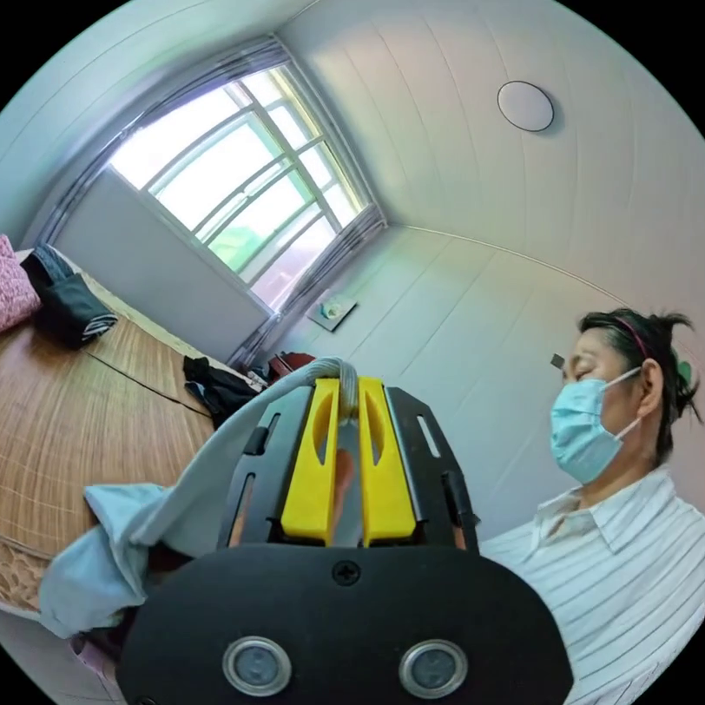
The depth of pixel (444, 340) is 196 centimetres.
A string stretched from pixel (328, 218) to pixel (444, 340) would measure 195 centimetres.
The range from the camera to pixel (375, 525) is 6 centimetres.
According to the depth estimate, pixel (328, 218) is 267 centimetres from the camera.
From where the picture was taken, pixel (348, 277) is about 285 centimetres away.
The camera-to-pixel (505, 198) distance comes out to 175 centimetres.
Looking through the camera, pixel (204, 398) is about 102 centimetres away.
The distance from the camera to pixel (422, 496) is 6 centimetres.
